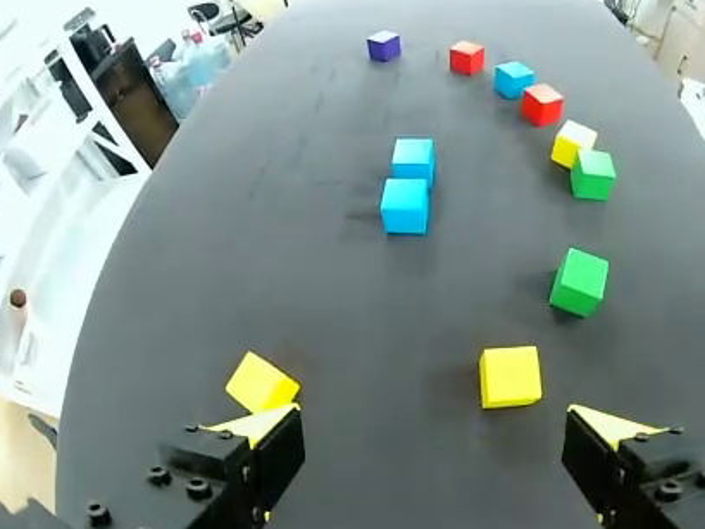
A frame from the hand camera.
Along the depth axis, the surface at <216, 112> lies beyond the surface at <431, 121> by 106 mm.
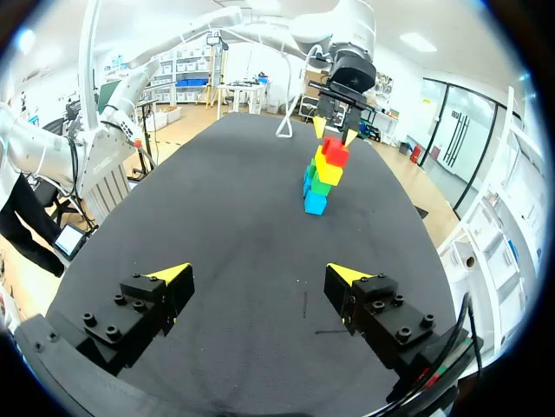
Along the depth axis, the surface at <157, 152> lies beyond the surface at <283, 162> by 1572 mm.
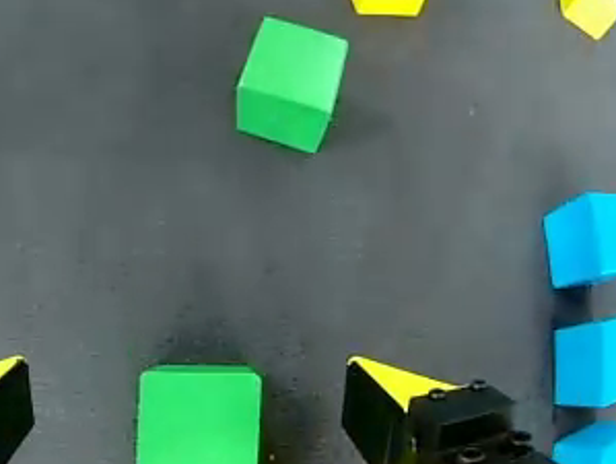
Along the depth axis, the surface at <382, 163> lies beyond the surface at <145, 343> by 30 mm.
